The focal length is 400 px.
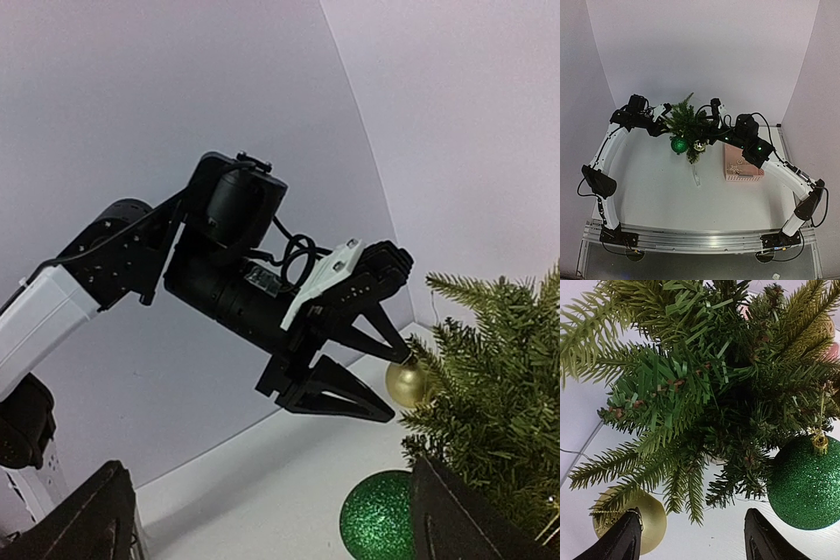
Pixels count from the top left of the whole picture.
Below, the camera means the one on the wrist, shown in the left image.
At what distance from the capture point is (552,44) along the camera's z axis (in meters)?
0.33

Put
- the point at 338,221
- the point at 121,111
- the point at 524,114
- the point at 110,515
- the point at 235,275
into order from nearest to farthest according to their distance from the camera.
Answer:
the point at 110,515, the point at 235,275, the point at 524,114, the point at 121,111, the point at 338,221

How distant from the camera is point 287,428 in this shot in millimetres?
730

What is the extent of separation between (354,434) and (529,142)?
1.769ft

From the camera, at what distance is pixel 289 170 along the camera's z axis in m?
0.67

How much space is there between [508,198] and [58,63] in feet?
2.27

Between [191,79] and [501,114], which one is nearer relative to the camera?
[501,114]

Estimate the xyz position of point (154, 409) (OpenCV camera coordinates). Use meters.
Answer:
(-0.225, 0.232, 0.673)

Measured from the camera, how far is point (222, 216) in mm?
281

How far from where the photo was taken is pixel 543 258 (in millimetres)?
500

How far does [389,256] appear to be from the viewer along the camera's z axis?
9.09 inches

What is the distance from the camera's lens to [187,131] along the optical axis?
58.3 centimetres

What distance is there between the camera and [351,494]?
0.854 ft

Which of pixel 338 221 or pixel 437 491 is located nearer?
pixel 437 491

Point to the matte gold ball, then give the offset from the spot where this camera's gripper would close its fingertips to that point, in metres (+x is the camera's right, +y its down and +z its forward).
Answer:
[411, 382], offset (0.123, 0.042, 0.255)

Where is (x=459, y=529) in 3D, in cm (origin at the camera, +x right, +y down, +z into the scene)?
(3.6, 5.0, 6.4)

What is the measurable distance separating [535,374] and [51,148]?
0.63 metres

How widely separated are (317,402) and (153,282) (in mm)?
151
